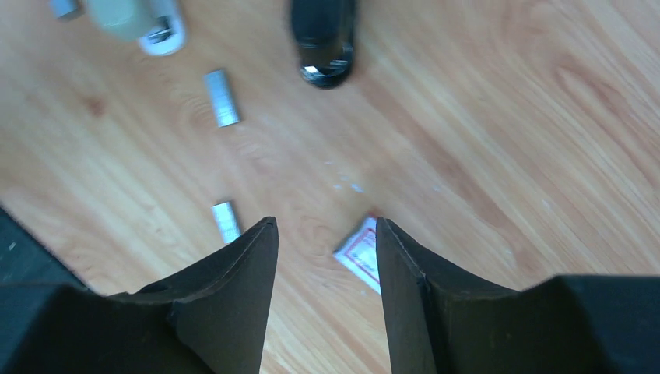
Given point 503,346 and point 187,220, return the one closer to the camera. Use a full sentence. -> Out of point 503,346 and point 187,220, closest to the camera is point 503,346.
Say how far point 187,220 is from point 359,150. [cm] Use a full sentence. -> The straight-line distance between point 187,220 and point 359,150 is 14 cm.
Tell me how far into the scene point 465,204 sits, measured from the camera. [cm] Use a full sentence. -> In this image, the depth of point 465,204 is roughly 23 cm.
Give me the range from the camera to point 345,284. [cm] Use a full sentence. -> The estimated depth of point 345,284 from the camera is 25 cm.
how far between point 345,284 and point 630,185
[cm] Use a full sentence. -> The distance separating point 345,284 and point 630,185 is roughly 20 cm.
